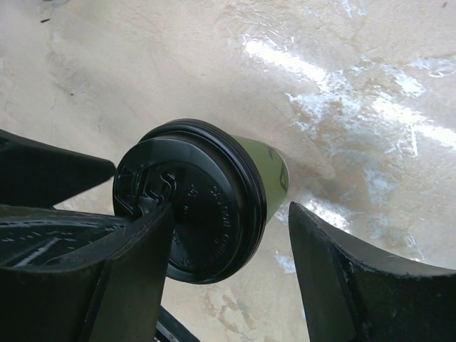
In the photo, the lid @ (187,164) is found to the left of the gripper.
